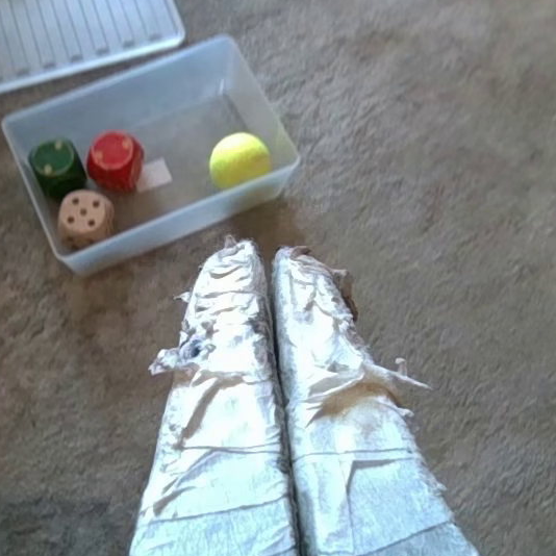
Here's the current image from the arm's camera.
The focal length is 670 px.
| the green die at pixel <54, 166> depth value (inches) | 27.8 |
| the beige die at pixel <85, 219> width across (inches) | 2.3 |
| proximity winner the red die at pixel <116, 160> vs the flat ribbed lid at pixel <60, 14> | red die |
